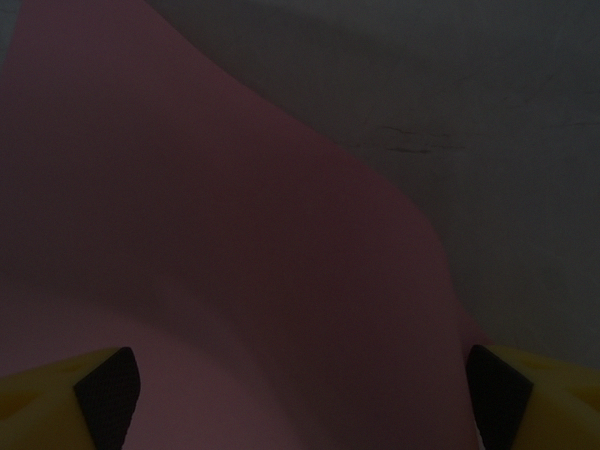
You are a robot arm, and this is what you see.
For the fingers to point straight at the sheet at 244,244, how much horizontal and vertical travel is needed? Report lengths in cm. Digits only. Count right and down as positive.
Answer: (-1.6, -2.3)
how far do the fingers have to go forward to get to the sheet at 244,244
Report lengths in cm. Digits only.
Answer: 2.1
